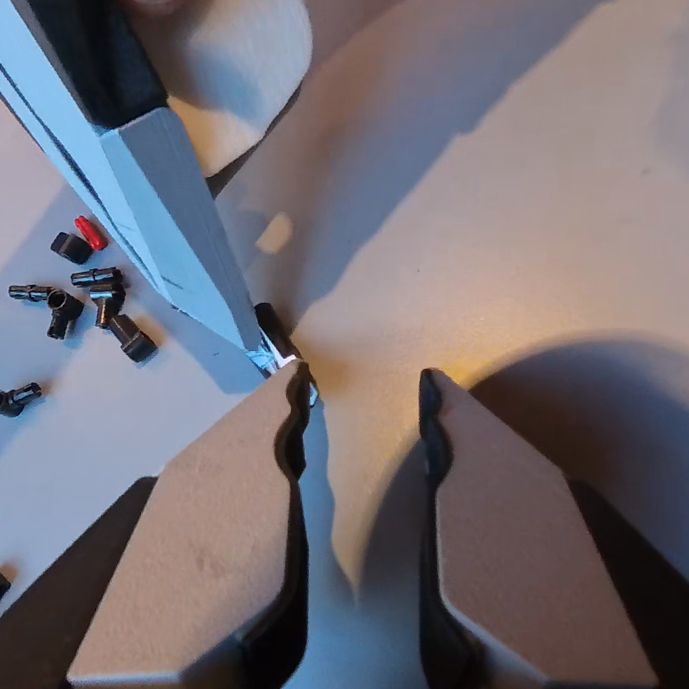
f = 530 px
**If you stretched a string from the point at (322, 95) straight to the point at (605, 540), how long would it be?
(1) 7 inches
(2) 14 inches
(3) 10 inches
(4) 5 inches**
1

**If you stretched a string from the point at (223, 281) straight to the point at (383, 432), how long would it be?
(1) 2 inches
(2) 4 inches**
1

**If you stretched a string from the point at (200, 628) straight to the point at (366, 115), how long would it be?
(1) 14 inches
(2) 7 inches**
2

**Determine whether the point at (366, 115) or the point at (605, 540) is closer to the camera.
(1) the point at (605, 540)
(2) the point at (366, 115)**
1

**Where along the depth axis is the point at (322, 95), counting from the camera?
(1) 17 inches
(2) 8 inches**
2

